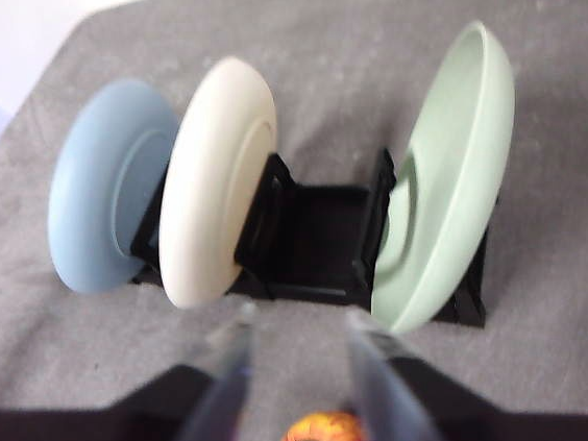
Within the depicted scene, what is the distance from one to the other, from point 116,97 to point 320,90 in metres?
0.238

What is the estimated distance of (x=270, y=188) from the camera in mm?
407

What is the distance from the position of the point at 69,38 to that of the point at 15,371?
2.215ft

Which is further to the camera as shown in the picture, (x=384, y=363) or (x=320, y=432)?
(x=320, y=432)

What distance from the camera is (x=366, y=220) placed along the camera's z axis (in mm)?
335

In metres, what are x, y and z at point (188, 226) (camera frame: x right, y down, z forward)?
(-0.064, 0.004, 0.287)

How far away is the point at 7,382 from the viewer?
52.1 centimetres

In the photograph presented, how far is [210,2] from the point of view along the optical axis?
2.466 ft

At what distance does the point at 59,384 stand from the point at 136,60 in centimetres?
50.5

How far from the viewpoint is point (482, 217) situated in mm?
214

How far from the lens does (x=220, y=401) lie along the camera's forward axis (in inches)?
3.76

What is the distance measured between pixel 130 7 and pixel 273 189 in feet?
2.036

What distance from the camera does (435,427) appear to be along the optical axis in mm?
73

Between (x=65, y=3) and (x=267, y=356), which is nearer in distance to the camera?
(x=267, y=356)

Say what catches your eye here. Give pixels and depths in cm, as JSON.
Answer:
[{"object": "apple", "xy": [333, 431], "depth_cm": 27.9}]

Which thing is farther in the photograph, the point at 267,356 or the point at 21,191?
the point at 21,191

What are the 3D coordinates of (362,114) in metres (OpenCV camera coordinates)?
(0.071, -0.110, 0.488)

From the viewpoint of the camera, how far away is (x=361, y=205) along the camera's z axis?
0.427 metres
